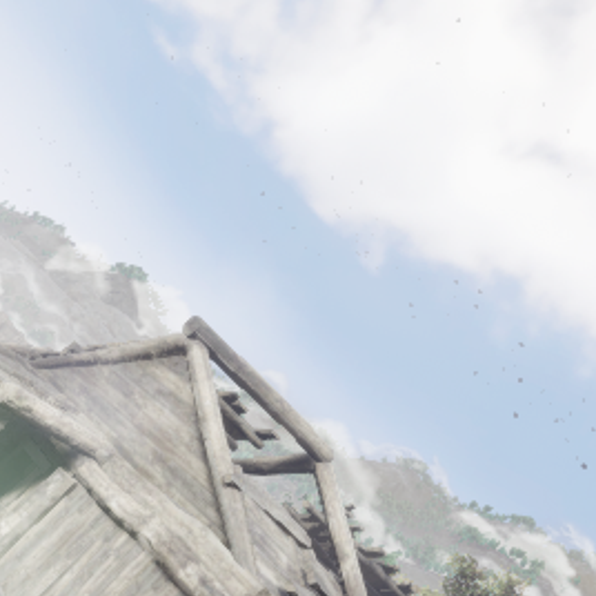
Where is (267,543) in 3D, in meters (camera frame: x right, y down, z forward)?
(-0.53, 3.80, 10.71)

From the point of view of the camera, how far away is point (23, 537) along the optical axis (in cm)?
1145

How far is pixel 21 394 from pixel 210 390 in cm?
319

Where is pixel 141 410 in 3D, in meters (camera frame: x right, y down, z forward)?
(-2.96, 2.11, 12.70)

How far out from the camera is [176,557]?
998 cm

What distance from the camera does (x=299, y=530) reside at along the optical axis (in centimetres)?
1233

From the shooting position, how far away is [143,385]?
1309cm

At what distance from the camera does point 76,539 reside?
11038mm

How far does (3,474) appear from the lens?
1288cm

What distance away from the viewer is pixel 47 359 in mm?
14963

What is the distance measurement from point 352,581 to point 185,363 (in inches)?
212

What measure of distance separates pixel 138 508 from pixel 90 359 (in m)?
4.23

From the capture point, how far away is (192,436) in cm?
1172

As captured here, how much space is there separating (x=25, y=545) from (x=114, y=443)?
7.67 feet

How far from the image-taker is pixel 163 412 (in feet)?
40.7

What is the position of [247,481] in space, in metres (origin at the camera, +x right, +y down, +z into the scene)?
(-0.87, 2.96, 11.14)
